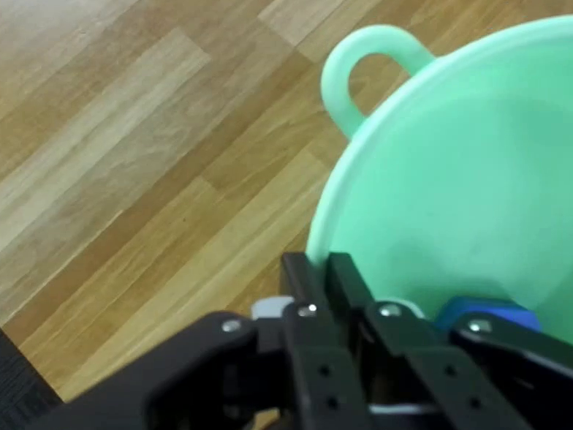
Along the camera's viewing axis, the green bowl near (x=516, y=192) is nineteen centimetres out.
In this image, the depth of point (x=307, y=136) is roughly twenty-six centimetres.
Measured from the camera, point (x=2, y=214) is twenty-four centimetres away.
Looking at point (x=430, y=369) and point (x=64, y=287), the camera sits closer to point (x=430, y=369).
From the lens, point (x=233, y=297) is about twenty-four centimetres away.
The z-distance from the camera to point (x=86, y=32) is twenty-seven centimetres.
